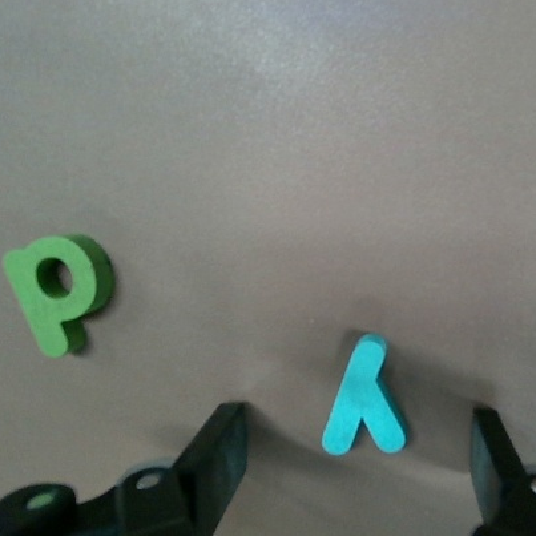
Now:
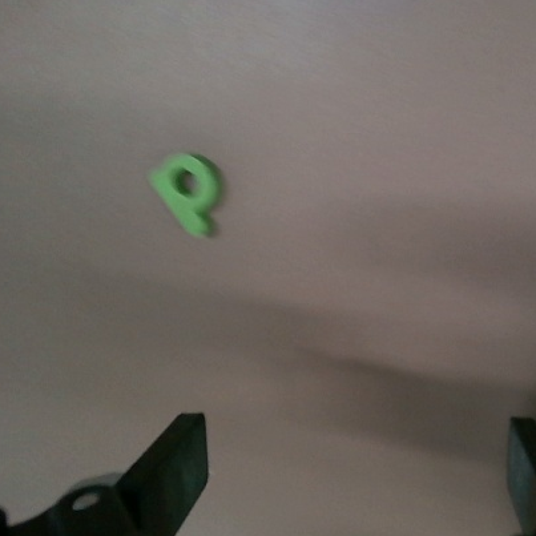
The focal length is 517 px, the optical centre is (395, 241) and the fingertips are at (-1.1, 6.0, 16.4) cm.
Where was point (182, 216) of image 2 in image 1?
[40, 326]
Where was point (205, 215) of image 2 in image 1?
[74, 326]
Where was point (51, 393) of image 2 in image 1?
out of view
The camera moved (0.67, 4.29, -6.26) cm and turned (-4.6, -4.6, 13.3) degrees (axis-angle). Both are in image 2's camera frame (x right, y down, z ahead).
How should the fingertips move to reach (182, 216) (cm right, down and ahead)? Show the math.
In image 1: (40, 326)
Lens distortion: small
Without the rotation = (40, 326) rotated by (4.6, 4.6, -13.3) degrees = (125, 351)
Shift in y = 351 - 216 = 135 px
Pixels from centre = 351 - 241 = 110 px
Depth = (focal length · move down - pixels from centre · move ahead) / shift = (517 · 4.29 - 110 · (-6.26)) / 135 = (2217.93 - (-688.6)) / 135 = 2906.53 / 135 = 21.5 cm
Right of the camera = (x - centre x) · depth / focal length = (182 - 395) · 21.5 / 517 = -8.9 cm
Down from the camera = (y - centre y) · depth / focal length = (216 - 241) · 21.5 / 517 = -1.0 cm
Offset = (right, down, depth) - fingertips = (-8.9, -1.0, 21.5) - (-1.1, 6.0, 16.4) = (-7.8, -7.0, 5.1) cm
Would the fingertips close on that exact spot? no
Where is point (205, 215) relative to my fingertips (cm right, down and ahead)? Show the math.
In image 1: (74, 326)
Lens distortion: small
Without the rotation = (74, 326) rotated by (4.6, 4.6, -13.3) degrees = (154, 344)
Shift in y = 344 - 215 = 129 px
Pixels from centre = 344 - 241 = 103 px
Depth = (focal length · move down - pixels from centre · move ahead) / shift = (517 · 4.29 - 103 · (-6.26)) / 129 = (2217.93 - (-644.78)) / 129 = 2862.71 / 129 = 22.2 cm
Right of the camera = (x - centre x) · depth / focal length = (205 - 395) · 22.2 / 517 = -8.2 cm
Down from the camera = (y - centre y) · depth / focal length = (215 - 241) · 22.2 / 517 = -1.1 cm
Offset = (right, down, depth) - fingertips = (-8.2, -1.1, 22.2) - (-1.1, 6.0, 16.4) = (-7.1, -7.1, 5.8) cm
Would the fingertips close on that exact spot? no
